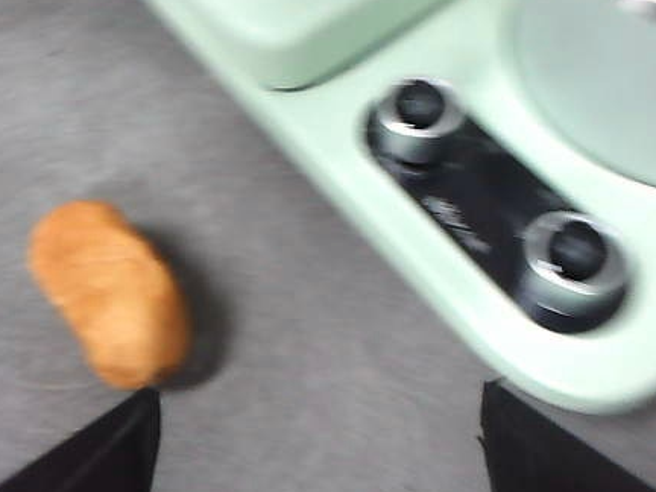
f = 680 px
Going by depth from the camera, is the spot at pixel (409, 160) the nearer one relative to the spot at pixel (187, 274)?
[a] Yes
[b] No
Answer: a
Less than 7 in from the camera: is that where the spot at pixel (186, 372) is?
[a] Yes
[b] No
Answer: b
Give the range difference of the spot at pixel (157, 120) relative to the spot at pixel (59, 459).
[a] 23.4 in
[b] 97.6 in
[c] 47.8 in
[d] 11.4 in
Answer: d
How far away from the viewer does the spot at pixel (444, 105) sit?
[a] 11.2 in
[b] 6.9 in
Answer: a
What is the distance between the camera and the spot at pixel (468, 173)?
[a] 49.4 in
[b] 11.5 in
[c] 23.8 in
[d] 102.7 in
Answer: b
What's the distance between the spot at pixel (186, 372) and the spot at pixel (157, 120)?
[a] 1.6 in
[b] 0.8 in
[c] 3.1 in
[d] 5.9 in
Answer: d
